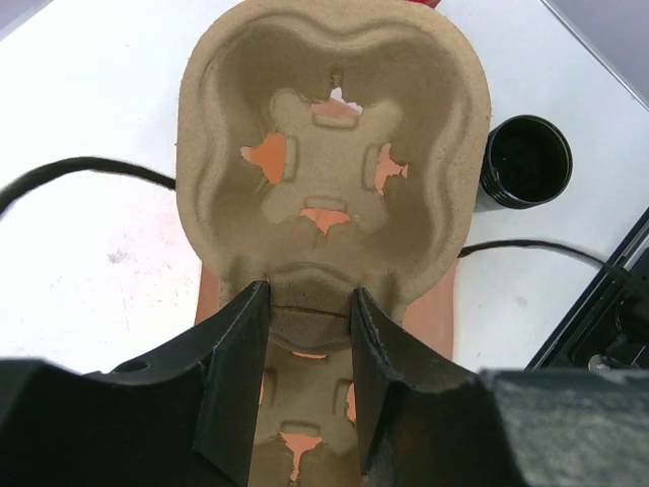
How much farther off is pixel (516, 237) than pixel (285, 48)? -> 36.3 cm.
distance from camera to pixel (391, 132)? -> 15.9 cm.
Is it more than 9 cm from the camera to pixel (240, 274)? -> Yes.
Figure out whether pixel (163, 111) or pixel (428, 102) is nearer the camera. -> Pixel (428, 102).
Say the depth of pixel (621, 15). -> 53.5 cm.
Calculate the distance from pixel (163, 111) to pixel (285, 48). -> 36.8 cm.
How far apart, point to point, are pixel (391, 132) and pixel (621, 15)? -> 59.7 cm.
